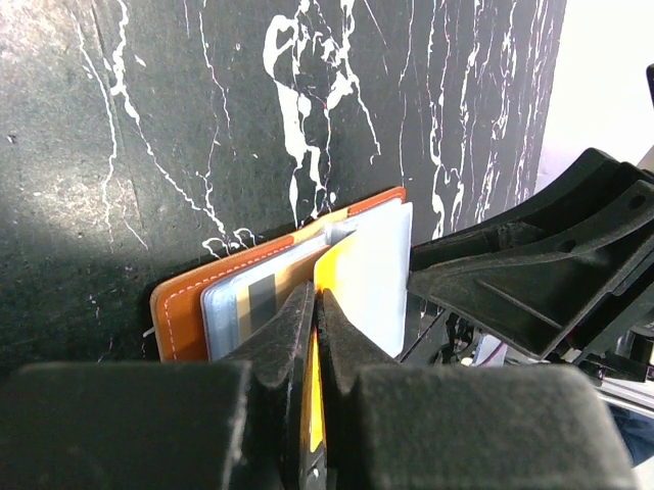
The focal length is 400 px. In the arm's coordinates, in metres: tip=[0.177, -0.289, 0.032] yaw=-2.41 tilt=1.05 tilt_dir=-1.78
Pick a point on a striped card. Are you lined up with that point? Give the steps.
Striped card: at (245, 304)
Where the gripper would land if lowered straight down: (292, 291)
Offset right in the picture ≈ -0.026 m
Offset up in the picture ≈ 0.006 m (measured in the arm's xy plane; from this camera angle, the point appears below the landing spot)
Picture right, in the arm's axes = (cos(yaw), sin(yaw)) = (cos(-2.41), sin(-2.41)) = (-0.744, -0.668)
Picture up, in the arm's axes = (-sin(yaw), cos(yaw)) = (0.668, -0.744)
Move = offset right × picture right + offset up × picture up = -0.026 × (-0.744, -0.668) + 0.006 × (0.668, -0.744) = (0.023, 0.013) m
Target = tip + move = (0.177, -0.289) + (0.023, 0.013) = (0.200, -0.276) m
Distance to move = √(0.023² + 0.013²) = 0.026 m
Lined up (within 0.02 m)? 0.026 ≥ 0.02, so no
